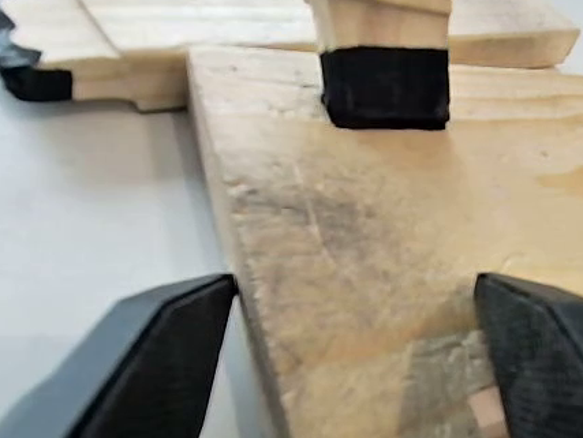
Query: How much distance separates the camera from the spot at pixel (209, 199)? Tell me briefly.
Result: Relative to the camera, the spot at pixel (209, 199) sits at a depth of 12.2 cm.
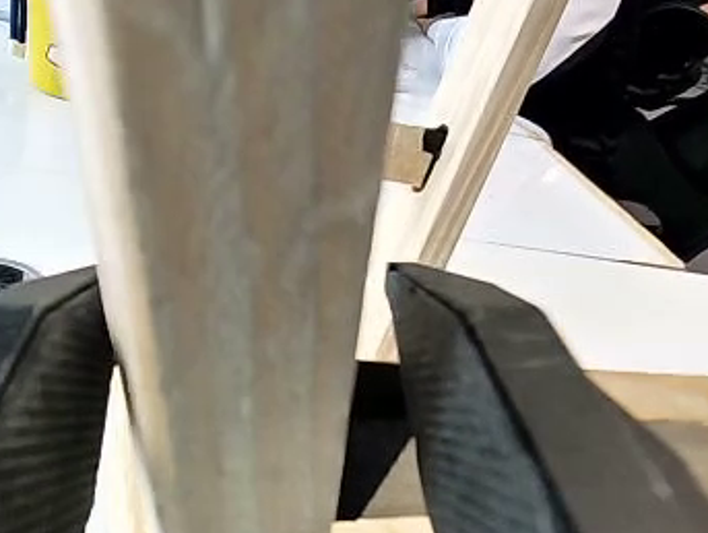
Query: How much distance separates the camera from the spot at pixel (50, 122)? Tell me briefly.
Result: Relative to the camera, the spot at pixel (50, 122) sits at a depth of 46.1 cm.
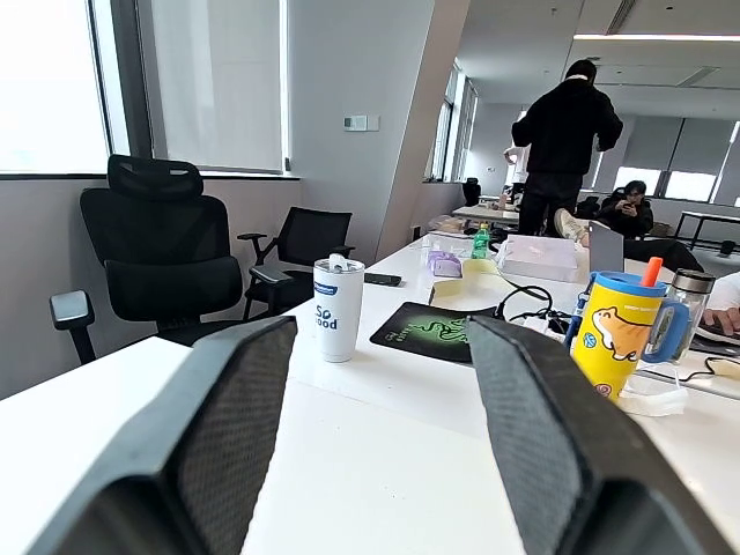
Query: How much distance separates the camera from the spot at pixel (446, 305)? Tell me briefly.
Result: Relative to the camera, the spot at pixel (446, 305) sits at a depth of 92.9 cm.
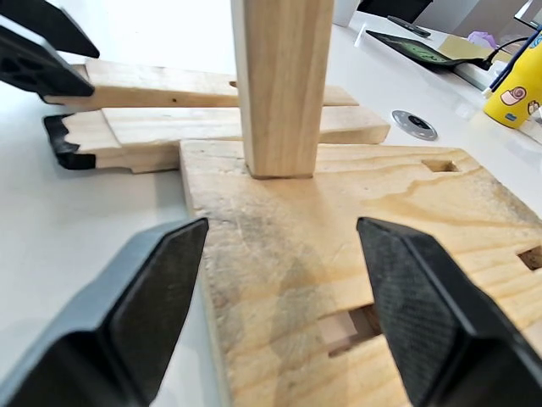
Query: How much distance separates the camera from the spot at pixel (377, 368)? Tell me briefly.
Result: Relative to the camera, the spot at pixel (377, 368) sits at a depth of 8.5 cm.
